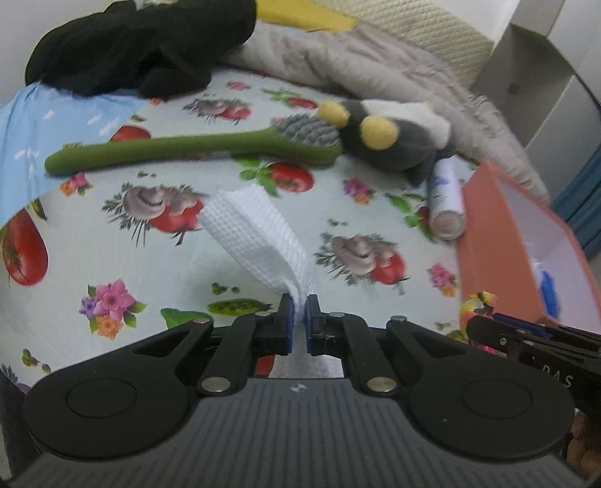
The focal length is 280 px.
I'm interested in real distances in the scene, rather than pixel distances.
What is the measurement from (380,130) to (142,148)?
328 mm

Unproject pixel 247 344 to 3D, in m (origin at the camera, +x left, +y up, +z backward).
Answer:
(0.016, -0.032, -0.079)

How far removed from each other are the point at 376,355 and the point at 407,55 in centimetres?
122.3

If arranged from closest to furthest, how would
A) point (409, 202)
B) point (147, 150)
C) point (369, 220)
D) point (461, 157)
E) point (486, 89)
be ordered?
1. point (147, 150)
2. point (369, 220)
3. point (409, 202)
4. point (461, 157)
5. point (486, 89)

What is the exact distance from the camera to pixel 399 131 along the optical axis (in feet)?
1.238

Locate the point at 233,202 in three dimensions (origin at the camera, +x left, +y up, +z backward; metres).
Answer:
(0.040, 0.021, -0.165)

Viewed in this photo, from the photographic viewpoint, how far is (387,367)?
65 mm

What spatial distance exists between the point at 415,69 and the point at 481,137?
16.10 inches

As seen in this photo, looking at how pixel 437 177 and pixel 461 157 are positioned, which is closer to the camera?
pixel 437 177

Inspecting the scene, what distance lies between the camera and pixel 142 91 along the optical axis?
41.1 centimetres

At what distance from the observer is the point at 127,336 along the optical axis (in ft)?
0.635

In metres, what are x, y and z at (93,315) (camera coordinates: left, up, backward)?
(0.180, -0.069, -0.189)

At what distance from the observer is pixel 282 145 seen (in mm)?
397

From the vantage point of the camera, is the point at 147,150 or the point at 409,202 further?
the point at 409,202

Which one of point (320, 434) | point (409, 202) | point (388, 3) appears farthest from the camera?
point (388, 3)

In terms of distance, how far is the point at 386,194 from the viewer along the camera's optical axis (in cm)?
44.3

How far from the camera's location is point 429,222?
41.5 centimetres

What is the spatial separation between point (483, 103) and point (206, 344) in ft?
4.834

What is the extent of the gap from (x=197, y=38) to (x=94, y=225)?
429 mm

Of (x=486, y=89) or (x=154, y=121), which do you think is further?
(x=486, y=89)

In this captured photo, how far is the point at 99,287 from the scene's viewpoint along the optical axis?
209 millimetres

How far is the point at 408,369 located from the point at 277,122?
0.482 meters

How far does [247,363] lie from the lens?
6.9 centimetres
